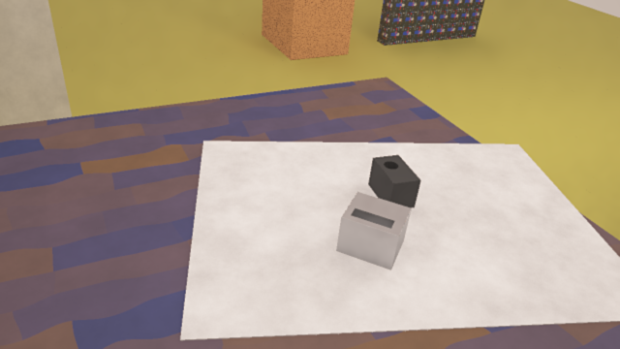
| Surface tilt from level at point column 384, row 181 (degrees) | 89 |
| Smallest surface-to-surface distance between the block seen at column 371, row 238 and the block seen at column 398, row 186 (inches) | 1.9 |
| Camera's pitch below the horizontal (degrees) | 34 |
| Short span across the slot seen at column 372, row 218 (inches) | 0.6 |
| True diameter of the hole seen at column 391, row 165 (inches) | 0.8 |
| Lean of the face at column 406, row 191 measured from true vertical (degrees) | 0 |
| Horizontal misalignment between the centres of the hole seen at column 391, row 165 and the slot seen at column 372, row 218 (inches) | 5.3 |
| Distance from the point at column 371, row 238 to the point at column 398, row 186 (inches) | 4.5 |
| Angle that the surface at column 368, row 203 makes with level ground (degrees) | 0 |
